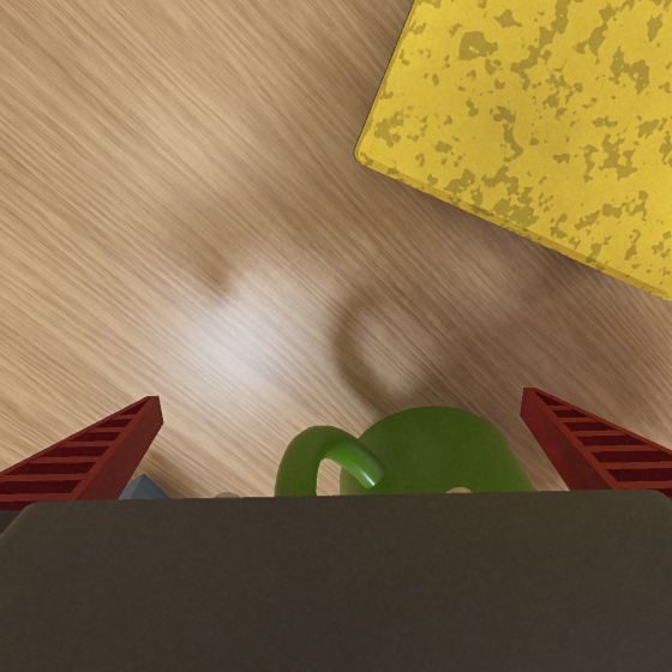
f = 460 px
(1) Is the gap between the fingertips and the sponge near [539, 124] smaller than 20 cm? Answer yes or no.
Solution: Yes
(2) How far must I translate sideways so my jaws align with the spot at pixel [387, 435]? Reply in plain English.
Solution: About 1.7 cm to the right, I think.
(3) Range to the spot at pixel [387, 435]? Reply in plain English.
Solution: Depth: 16.3 cm.
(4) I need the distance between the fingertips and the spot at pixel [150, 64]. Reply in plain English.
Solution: Distance is 10.8 cm.
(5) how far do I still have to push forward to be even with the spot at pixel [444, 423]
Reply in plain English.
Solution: That'd be 3.3 cm.
